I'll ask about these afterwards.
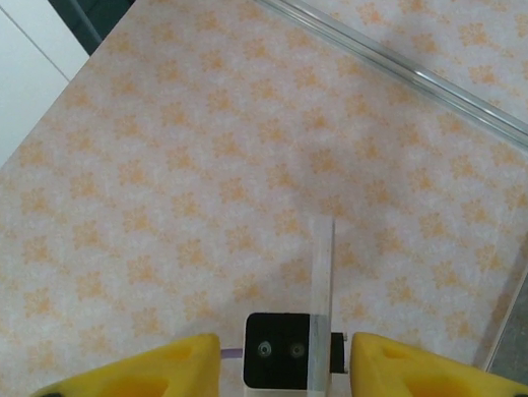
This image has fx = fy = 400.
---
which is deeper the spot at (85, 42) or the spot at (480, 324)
In this photo, of the spot at (85, 42) and the spot at (480, 324), the more distant one is the spot at (85, 42).

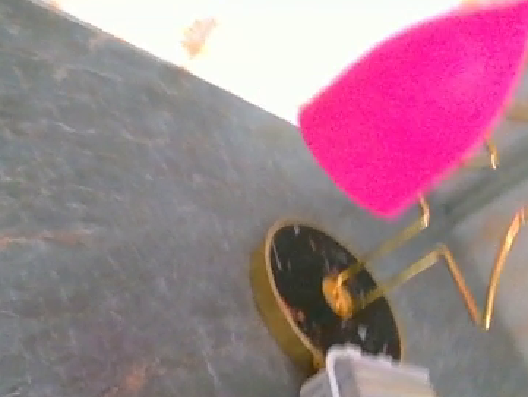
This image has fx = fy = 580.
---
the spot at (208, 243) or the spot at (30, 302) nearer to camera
In the comparison between the spot at (208, 243) and the spot at (30, 302), the closer to the camera is the spot at (30, 302).

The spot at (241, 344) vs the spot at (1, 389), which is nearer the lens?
Between the spot at (241, 344) and the spot at (1, 389), the lens is nearest to the spot at (1, 389).

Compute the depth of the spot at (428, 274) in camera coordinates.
The spot at (428, 274) is at a depth of 683 mm.

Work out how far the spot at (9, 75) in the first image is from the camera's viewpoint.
The spot at (9, 75) in the first image is at a depth of 1895 mm.

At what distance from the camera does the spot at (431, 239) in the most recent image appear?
The z-distance from the camera to the spot at (431, 239) in the most recent image is 759 mm.

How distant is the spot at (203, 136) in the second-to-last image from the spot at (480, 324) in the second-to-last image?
The real-world distance between the spot at (480, 324) in the second-to-last image and the spot at (203, 136) in the second-to-last image is approximately 635 mm.

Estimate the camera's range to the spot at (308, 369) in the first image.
The camera sees the spot at (308, 369) in the first image at a depth of 213 mm.

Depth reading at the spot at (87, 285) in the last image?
The z-distance from the camera to the spot at (87, 285) in the last image is 339 mm.

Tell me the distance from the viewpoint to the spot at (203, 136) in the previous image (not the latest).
The image puts the spot at (203, 136) in the previous image (not the latest) at a depth of 793 mm.

